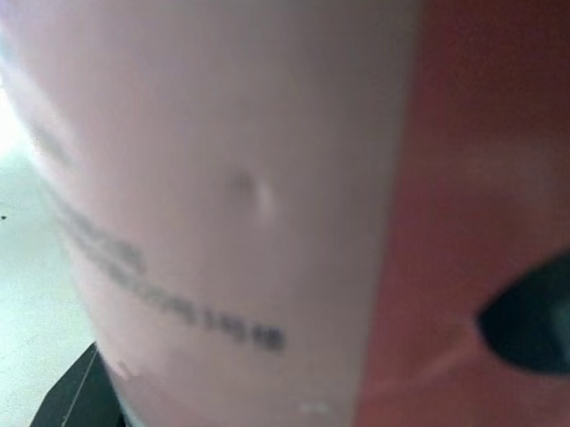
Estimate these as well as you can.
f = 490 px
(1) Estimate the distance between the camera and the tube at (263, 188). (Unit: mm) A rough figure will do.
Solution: approx. 46 millimetres
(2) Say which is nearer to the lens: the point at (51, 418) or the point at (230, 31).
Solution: the point at (230, 31)
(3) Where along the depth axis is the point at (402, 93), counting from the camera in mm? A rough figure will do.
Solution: approx. 42 millimetres
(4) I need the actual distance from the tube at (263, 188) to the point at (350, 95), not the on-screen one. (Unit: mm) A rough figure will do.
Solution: approx. 11 millimetres
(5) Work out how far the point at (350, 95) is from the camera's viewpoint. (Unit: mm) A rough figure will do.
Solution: approx. 42 millimetres
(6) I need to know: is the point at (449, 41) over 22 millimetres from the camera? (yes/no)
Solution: yes
